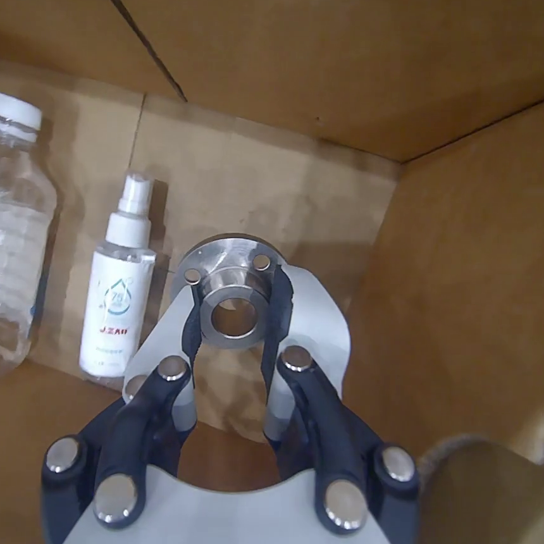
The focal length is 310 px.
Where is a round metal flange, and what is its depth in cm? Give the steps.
Pixel: (236, 268)
Endpoints: (208, 343), (239, 235)
Apparent span = sqrt((239 - 208)^2 + (343 - 235)^2) = 112 px
Actual span ≈ 5.2 cm
Distance = focal length * actual span / apparent span = 310 * 5.2 / 112 = 14.4 cm
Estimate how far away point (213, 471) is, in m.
0.205
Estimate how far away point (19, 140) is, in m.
0.179
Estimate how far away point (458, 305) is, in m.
0.105
